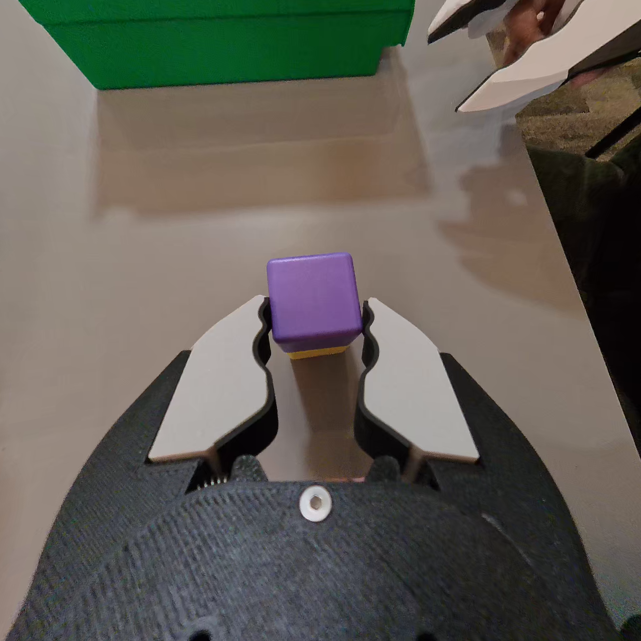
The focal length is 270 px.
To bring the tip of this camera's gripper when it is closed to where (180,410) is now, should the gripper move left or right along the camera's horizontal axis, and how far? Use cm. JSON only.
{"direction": "left", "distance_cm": 3.6}

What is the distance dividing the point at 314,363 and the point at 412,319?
0.083 meters

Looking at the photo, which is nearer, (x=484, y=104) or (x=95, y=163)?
(x=484, y=104)

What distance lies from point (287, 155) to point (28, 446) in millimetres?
292

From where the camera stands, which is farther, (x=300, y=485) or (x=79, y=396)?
(x=79, y=396)

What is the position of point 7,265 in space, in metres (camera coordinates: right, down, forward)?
(-0.243, -0.043, 0.208)

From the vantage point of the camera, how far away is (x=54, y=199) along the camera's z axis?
223 millimetres

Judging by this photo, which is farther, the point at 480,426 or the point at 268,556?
the point at 480,426

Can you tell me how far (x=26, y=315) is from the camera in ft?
0.657

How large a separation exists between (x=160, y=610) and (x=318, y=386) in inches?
6.26

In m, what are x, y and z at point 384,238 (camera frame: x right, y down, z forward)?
(0.054, -0.069, 0.226)

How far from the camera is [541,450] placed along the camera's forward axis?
190 millimetres

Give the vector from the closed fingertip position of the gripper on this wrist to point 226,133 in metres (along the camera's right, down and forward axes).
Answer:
(-0.084, -0.160, 0.100)

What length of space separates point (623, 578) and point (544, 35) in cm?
37.8

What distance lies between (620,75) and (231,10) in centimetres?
200.8

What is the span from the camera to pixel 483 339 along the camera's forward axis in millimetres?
208

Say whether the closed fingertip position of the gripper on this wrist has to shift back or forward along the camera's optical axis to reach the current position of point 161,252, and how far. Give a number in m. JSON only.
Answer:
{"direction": "forward", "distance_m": 0.072}

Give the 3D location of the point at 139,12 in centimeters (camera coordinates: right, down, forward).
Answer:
(-13.3, -22.7, 19.8)

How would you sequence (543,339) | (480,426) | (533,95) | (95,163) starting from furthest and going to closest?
(95,163), (543,339), (533,95), (480,426)

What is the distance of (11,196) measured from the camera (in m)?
0.222

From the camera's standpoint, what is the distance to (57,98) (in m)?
0.246

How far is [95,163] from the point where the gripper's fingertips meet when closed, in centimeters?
24.7

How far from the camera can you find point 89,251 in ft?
0.701

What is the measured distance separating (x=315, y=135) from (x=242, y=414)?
10.37 inches

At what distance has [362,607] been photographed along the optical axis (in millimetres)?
39

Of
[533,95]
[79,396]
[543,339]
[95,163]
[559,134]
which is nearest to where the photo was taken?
[533,95]

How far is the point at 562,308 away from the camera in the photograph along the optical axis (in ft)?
0.708
